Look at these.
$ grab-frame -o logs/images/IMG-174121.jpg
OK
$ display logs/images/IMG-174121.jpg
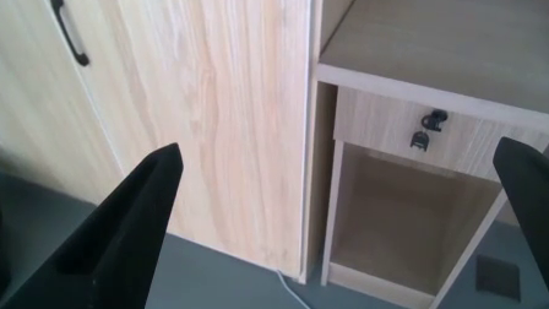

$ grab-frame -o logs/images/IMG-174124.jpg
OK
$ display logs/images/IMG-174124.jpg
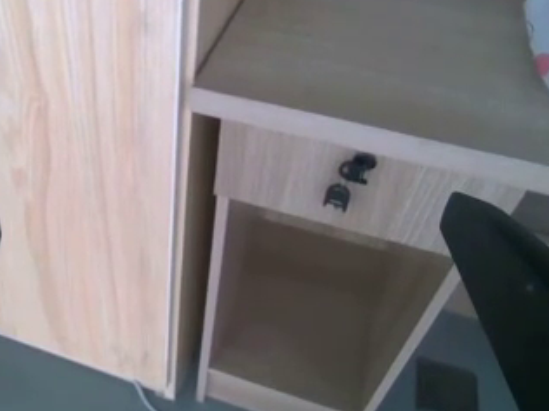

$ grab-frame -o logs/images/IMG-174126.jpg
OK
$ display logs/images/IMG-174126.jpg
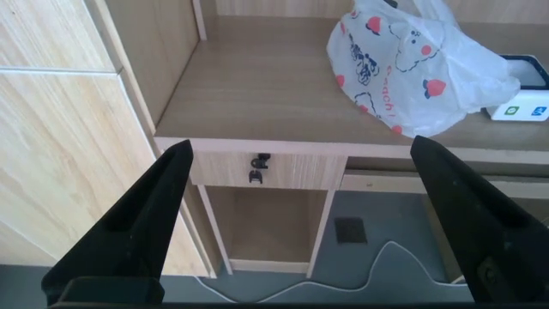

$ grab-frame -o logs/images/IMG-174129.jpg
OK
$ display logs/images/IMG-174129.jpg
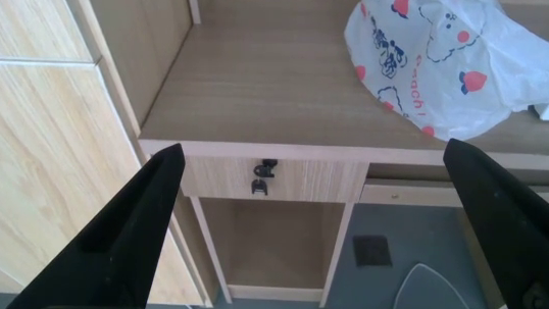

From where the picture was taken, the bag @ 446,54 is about 36.9 centimeters away.
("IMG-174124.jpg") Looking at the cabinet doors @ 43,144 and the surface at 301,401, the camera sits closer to the cabinet doors @ 43,144.
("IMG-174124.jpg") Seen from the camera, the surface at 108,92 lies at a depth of 57.4 centimeters.
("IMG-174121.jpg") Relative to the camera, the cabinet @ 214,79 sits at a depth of 64.3 centimeters.
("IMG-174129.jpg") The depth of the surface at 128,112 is 45.3 centimeters.
